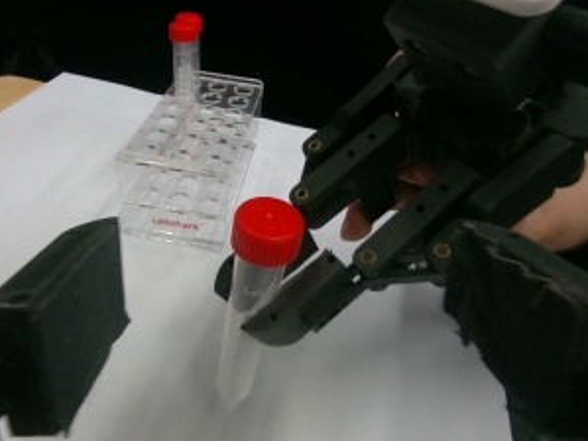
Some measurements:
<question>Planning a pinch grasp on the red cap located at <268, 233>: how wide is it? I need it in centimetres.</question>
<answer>2.0 cm or so.</answer>
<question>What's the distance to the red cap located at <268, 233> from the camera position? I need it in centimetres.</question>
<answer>That's 12.3 cm.</answer>
